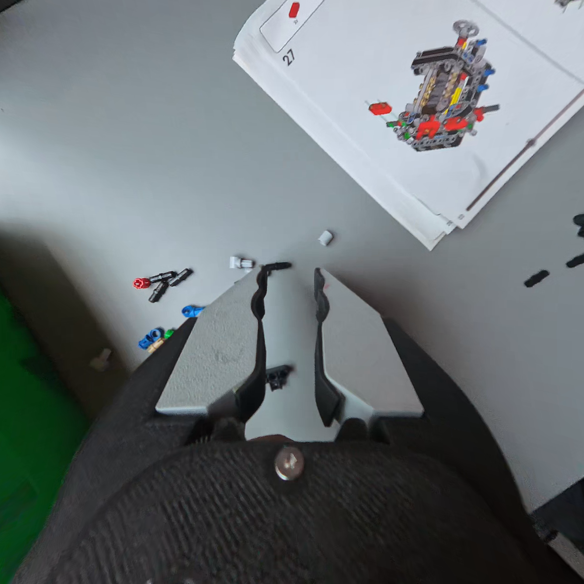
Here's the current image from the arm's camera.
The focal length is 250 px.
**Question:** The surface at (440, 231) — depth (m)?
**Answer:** 0.172 m

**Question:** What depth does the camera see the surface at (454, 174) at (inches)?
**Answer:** 6.7 in

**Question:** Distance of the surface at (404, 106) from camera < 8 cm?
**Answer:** nope

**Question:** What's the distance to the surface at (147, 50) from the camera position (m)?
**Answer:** 0.165 m

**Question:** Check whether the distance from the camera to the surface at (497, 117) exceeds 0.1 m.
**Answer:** yep

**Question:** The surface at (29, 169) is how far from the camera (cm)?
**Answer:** 16.7 cm

